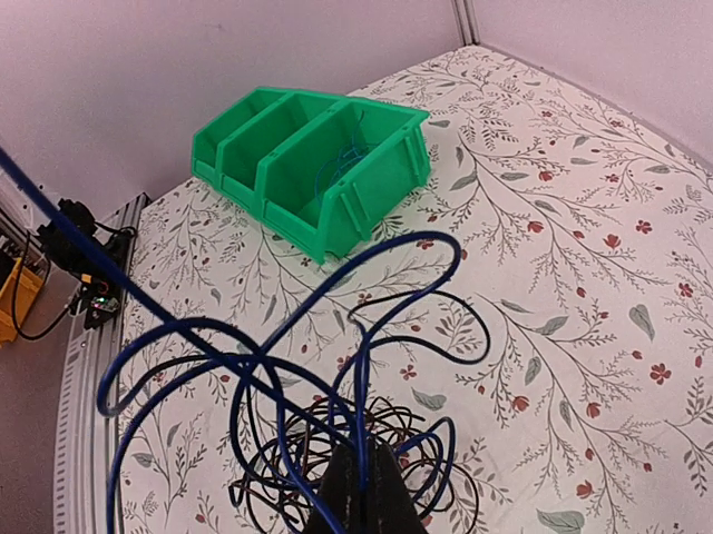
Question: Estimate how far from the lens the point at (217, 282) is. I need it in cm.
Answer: 42.0

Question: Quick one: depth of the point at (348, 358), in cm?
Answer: 30.6

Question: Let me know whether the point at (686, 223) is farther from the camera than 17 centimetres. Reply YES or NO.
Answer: YES

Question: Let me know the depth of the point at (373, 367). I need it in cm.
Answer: 29.3

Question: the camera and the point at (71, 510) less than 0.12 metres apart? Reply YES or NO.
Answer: NO

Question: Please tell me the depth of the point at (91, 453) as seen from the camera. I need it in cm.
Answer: 31.8

